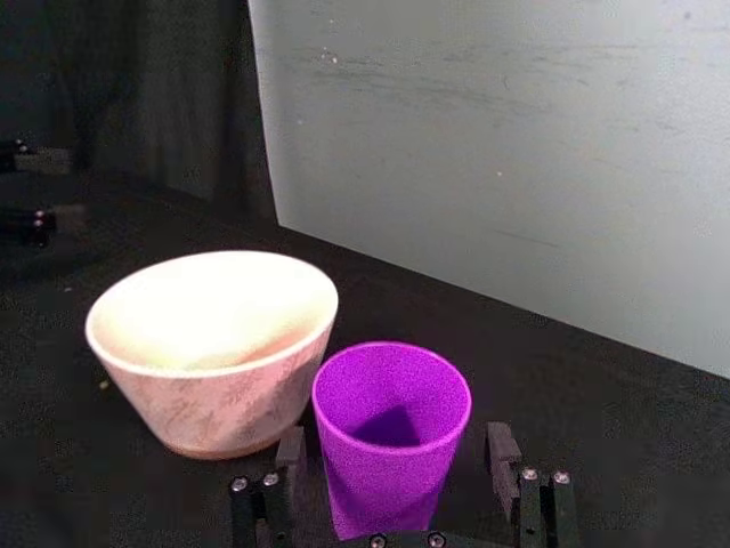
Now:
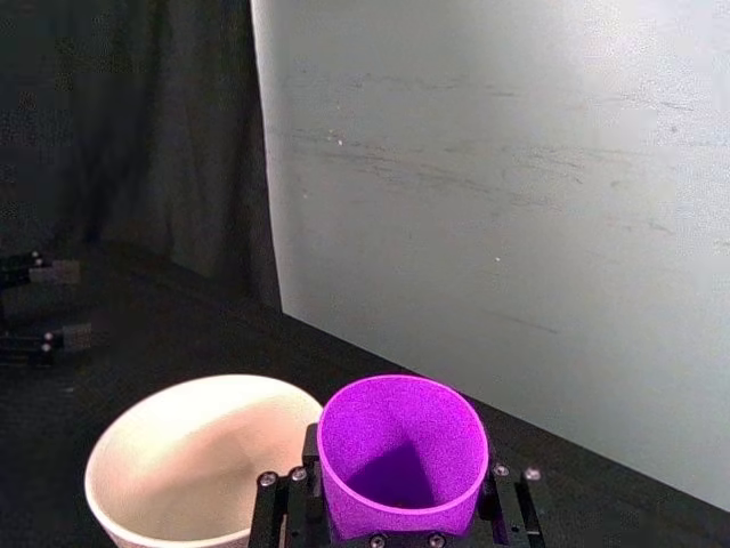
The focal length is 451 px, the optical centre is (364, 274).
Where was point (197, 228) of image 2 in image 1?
[190, 158]
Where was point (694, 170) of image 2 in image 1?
[707, 60]
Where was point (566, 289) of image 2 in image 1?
[568, 199]
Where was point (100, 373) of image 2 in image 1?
[98, 277]
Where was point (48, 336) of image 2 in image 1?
[39, 213]
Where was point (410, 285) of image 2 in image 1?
[409, 208]
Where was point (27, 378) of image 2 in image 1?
[25, 282]
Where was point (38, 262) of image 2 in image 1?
[22, 148]
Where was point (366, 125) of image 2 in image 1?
[361, 38]
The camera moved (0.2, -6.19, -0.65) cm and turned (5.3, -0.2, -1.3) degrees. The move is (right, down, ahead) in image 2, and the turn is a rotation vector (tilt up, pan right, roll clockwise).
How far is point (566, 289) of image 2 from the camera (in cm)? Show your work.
Match in image 1: (568, 199)
Lens distortion: small
Corrected for the turn = (568, 199) rotated by (-5.3, 0.2, 1.3) degrees = (569, 246)
Shift in y = 246 − 289 = -43 px
Pixels from centre = 246 − 274 = -28 px
Depth = (focal length × move down − pixels from centre × move ahead) / shift = (451 × (-6.19) − (-28) × (-0.65)) / (-43) = (-2791.69 − 18.2) / (-43) = -2809.89 / (-43) = 65.3 cm
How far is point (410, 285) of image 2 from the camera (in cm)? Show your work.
Match in image 1: (409, 208)
Lens distortion: small
Corrected for the turn = (409, 208) rotated by (-5.3, 0.2, 1.3) degrees = (411, 251)
Shift in y = 251 − 285 = -34 px
Pixels from centre = 251 − 274 = -23 px
Depth = (focal length × move down − pixels from centre × move ahead) / shift = (451 × (-6.19) − (-23) × (-0.65)) / (-34) = (-2791.69 − 14.95) / (-34) = -2806.64 / (-34) = 82.5 cm
